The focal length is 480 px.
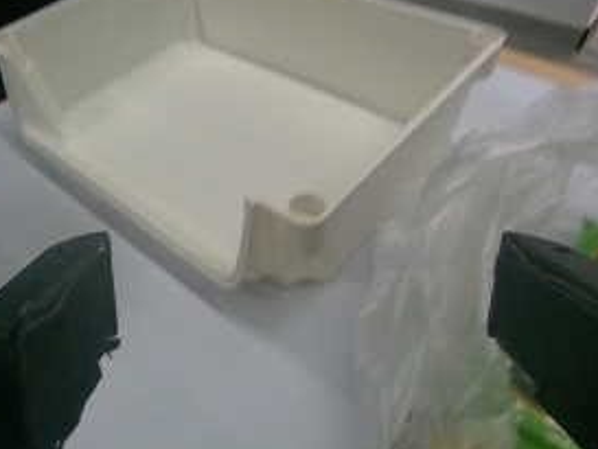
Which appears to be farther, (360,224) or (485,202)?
(360,224)

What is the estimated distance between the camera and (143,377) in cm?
24.2

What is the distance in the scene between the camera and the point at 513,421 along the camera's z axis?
149 mm

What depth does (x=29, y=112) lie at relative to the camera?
334mm

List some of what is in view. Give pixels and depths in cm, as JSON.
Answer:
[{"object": "bin", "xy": [369, 217], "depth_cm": 26.4}, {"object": "bag", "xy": [458, 231], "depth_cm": 18.9}]

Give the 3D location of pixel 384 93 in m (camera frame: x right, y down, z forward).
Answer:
(0.063, -0.098, 0.361)

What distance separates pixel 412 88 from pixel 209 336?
0.221 metres

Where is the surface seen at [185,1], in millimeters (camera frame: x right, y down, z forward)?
(-104, -203, 426)

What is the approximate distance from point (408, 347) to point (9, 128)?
359 mm

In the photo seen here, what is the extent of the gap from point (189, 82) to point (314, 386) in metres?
0.284

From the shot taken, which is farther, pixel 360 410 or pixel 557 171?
pixel 360 410

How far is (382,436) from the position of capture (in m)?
0.189

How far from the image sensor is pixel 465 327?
16.9 centimetres

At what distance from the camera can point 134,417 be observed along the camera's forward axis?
0.752 ft

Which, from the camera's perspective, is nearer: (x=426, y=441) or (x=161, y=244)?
(x=426, y=441)

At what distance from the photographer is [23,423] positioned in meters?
0.061

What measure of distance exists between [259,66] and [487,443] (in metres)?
0.352

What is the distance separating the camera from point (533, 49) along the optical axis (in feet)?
5.112
